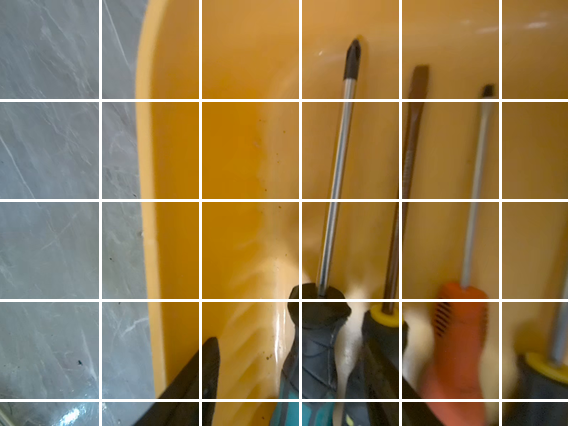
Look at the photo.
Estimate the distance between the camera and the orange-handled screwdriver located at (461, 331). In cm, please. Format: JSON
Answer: {"result_cm": 10.0}
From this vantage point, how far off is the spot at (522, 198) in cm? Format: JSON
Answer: {"result_cm": 9.3}
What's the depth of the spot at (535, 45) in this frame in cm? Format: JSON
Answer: {"result_cm": 8.5}
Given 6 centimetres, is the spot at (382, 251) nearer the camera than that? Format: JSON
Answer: {"result": false}
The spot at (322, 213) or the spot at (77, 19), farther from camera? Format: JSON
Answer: {"result": "spot at (77, 19)"}
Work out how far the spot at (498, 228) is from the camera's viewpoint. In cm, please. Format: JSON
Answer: {"result_cm": 9.7}
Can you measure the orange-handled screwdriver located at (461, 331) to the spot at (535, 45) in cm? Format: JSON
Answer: {"result_cm": 10.3}
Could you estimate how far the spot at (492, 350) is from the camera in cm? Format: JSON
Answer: {"result_cm": 10.4}
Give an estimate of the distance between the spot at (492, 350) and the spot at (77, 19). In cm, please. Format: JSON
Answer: {"result_cm": 28.6}
